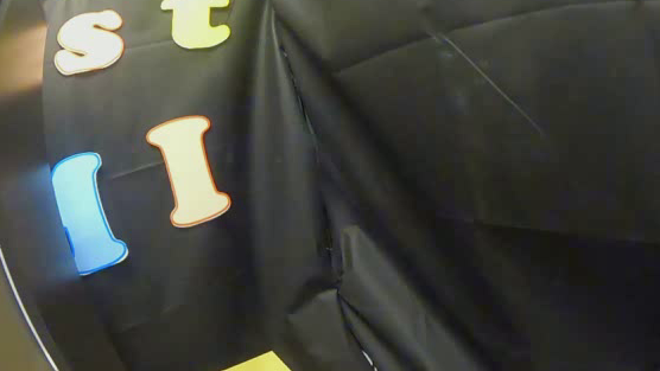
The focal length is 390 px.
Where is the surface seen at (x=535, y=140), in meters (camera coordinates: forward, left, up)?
(0.466, -0.275, 0.083)

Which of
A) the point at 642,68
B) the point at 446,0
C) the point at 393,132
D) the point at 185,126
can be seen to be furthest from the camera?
the point at 185,126

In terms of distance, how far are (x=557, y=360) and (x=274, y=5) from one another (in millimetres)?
1227

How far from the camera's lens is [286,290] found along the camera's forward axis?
985mm

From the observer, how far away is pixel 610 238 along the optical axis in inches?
16.51

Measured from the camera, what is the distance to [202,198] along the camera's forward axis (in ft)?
2.990

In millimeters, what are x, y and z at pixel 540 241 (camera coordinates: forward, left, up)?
(522, -328, -87)

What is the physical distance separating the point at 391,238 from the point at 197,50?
76.2 cm

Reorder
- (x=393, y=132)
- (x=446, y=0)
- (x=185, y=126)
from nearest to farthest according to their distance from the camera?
(x=446, y=0) < (x=393, y=132) < (x=185, y=126)

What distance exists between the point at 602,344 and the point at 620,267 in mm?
196

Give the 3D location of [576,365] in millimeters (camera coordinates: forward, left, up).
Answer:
(530, -467, -367)

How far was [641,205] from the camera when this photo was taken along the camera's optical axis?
0.367 m

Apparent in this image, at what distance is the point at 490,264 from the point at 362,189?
367 millimetres

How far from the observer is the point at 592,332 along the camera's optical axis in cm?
49.2

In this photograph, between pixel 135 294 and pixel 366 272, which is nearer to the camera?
pixel 135 294

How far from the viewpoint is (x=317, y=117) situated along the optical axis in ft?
3.090

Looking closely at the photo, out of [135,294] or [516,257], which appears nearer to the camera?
[516,257]

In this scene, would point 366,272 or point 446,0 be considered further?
point 366,272

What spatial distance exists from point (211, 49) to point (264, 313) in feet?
2.767

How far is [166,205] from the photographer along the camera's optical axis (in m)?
0.853

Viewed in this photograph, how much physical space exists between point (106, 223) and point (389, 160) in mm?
632

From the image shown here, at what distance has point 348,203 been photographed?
0.970 m

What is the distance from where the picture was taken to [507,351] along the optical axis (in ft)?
2.175
